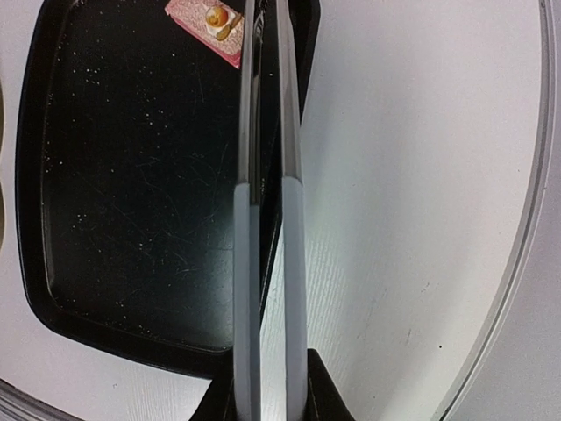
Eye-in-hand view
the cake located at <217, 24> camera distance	0.16 meters
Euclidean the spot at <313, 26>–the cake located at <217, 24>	0.07 meters
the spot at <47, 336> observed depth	0.27 meters
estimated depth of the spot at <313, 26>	0.18 meters
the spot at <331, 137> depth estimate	0.22 meters
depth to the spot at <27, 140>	0.20 meters
